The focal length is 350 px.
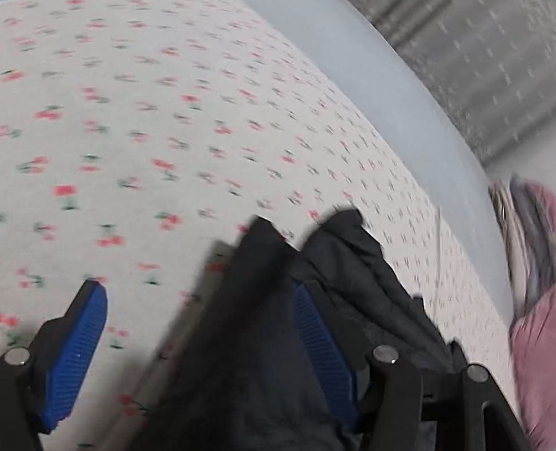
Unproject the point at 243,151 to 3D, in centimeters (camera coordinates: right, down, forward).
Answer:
(-2.9, -6.5, 29.6)

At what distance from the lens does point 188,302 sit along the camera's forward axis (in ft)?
0.67

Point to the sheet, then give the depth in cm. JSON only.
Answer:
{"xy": [17, 128], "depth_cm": 16.3}

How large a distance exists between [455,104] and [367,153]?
2.37m

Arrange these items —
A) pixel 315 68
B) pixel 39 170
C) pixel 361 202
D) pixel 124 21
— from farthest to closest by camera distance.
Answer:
pixel 315 68
pixel 361 202
pixel 124 21
pixel 39 170

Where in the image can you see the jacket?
[270, 380]

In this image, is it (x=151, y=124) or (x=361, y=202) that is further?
(x=361, y=202)

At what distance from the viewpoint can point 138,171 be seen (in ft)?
0.70

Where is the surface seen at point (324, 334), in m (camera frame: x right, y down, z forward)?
(0.014, 0.031, 0.094)

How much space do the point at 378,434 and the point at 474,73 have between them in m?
2.77

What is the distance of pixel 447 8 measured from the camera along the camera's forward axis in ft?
6.07

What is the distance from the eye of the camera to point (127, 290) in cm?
17.9

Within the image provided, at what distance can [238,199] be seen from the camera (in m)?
0.27

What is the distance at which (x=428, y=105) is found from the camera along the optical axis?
1064 mm

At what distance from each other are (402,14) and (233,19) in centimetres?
221.3

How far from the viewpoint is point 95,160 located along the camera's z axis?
195 millimetres

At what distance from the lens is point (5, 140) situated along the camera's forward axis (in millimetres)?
155

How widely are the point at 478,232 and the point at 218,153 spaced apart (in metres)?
0.85

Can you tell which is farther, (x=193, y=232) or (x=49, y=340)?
(x=193, y=232)
